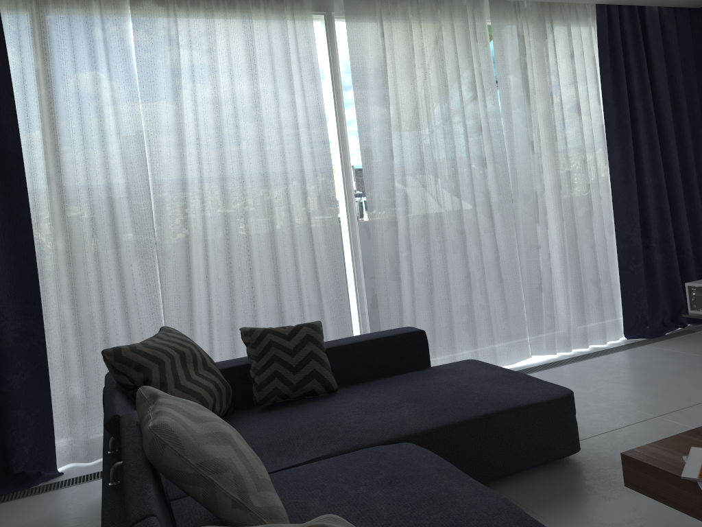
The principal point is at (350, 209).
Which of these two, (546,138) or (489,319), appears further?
(546,138)

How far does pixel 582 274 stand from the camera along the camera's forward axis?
14.7 ft

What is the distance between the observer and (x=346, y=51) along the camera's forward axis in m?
4.10

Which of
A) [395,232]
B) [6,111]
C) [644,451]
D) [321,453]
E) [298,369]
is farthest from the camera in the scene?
[395,232]

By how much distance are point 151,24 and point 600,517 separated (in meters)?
3.23

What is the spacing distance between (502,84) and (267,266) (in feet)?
6.89

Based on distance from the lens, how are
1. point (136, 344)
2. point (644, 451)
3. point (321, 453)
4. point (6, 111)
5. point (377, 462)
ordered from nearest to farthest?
1. point (644, 451)
2. point (377, 462)
3. point (321, 453)
4. point (136, 344)
5. point (6, 111)

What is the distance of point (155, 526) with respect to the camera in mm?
1105

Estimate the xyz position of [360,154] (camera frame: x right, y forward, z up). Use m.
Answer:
(0.06, 3.85, 0.35)

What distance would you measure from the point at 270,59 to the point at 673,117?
3.35 m

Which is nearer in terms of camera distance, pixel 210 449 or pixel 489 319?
pixel 210 449

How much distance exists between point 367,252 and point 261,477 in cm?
253

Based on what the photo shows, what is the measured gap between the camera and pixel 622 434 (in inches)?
111

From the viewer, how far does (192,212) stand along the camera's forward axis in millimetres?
3516

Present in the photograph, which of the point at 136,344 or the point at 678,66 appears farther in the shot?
the point at 678,66

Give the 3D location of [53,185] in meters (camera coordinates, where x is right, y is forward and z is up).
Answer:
(-1.59, 3.24, 0.13)

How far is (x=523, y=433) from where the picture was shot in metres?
2.47

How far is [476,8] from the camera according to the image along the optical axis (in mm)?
4249

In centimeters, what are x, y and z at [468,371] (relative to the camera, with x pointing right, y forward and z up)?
(59, 303, -81)

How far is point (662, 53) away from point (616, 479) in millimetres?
3663

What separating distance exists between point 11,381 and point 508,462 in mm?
2405

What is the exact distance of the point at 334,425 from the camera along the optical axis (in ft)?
7.79

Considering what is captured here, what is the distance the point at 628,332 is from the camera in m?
4.62
